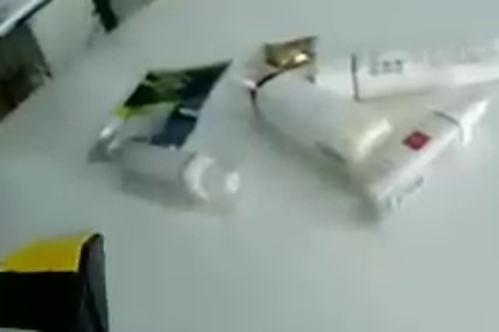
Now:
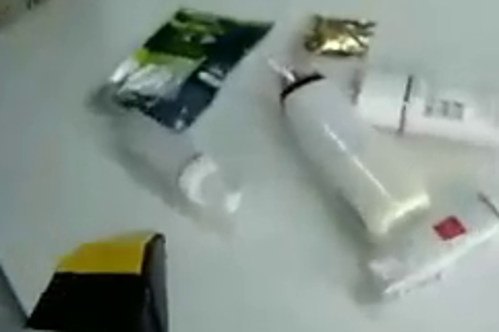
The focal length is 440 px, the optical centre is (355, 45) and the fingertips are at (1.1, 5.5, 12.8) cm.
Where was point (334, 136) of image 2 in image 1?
[303, 106]
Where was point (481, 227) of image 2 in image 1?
[443, 132]
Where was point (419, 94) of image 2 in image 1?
[363, 63]
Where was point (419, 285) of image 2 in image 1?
[406, 191]
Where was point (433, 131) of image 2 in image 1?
[382, 91]
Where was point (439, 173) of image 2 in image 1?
[396, 113]
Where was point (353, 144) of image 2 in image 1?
[320, 106]
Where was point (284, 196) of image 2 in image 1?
[271, 171]
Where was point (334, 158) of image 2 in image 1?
[307, 122]
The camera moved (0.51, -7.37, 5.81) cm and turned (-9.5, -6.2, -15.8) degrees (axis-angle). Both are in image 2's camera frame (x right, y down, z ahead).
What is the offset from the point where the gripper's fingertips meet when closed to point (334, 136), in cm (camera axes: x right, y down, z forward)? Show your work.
In image 1: (303, 106)
Lens distortion: small
Without the rotation = (303, 106) rotated by (9.5, 6.2, 15.8) degrees = (346, 24)
Parallax in y = 24 − 136 = -112 px
Pixels from centre = 24 − 45 = -21 px
Depth = (focal length × move down − pixels from centre × move ahead) / parallax = (440 × (-7.37) − (-21) × 5.81) / (-112) = (-3242.8 − (-122.01)) / (-112) = -3120.79 / (-112) = 27.9 cm
Right of the camera = (x − centre x) × depth / focal length = (334 − 355) × 27.9 / 440 = -1.3 cm
Down from the camera = (y − centre y) × depth / focal length = (136 − 45) × 27.9 / 440 = 5.8 cm
From the fingertips = (right, down, depth) − fingertips = (-1.3, 5.8, 27.9) − (1.1, 5.5, 12.8) = (-2.4, 0.3, 15.1) cm
Between the fingers? no
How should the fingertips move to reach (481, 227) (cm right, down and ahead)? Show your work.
In image 1: (443, 132)
Lens distortion: too large to triangulate
Depth by eye ≈ 22.6 cm
Right of the camera ≈ 7.1 cm
Down from the camera ≈ 10.3 cm
From the fingertips = (right, down, depth) − fingertips = (7.1, 10.3, 22.6) − (1.1, 5.5, 12.8) = (6.0, 4.8, 9.8) cm
Between the fingers? no
